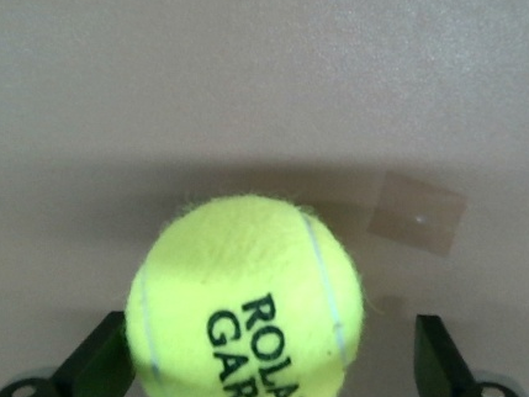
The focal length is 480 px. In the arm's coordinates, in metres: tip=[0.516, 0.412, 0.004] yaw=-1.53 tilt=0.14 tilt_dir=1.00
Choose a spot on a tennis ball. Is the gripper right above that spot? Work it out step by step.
Tennis ball: pixel (243, 315)
Spot straight below the gripper: (279, 327)
Gap right in the image ≈ 0.000 m
Gap up in the image ≈ 0.023 m
Image right, in the arm's axes = (cos(yaw), sin(yaw)) = (cos(-1.53), sin(-1.53)) = (0.041, -0.999)
Image up, in the arm's axes = (-sin(yaw), cos(yaw)) = (0.999, 0.041)
Move = gap right * image right + gap up * image up = 0.000 * (0.041, -0.999) + 0.023 * (0.999, 0.041) = (0.023, 0.001) m
Goal = tip + move = (0.516, 0.412) + (0.023, 0.001) = (0.539, 0.413) m
Length of the move = sqrt(0.023^2 + 0.001^2) = 0.023 m
Lined up (within 0.02 m)? 0.023 >= 0.02, so no
